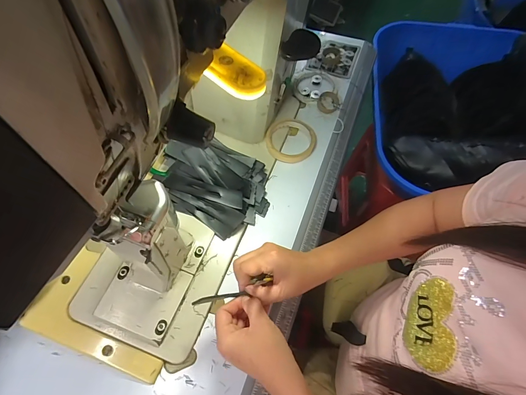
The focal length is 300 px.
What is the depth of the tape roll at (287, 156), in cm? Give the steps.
Edge pixels: (264, 141), (317, 141)
Actual span ≈ 9.7 cm
Apparent span = 317 - 264 = 53 px
Depth = focal length * actual span / apparent span = 300 * 9.7 / 53 = 54.9 cm
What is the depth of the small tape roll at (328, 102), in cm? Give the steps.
Edge pixels: (316, 103), (340, 103)
Actual span ≈ 4.7 cm
Apparent span = 340 - 316 = 24 px
Depth = focal length * actual span / apparent span = 300 * 4.7 / 24 = 58.8 cm
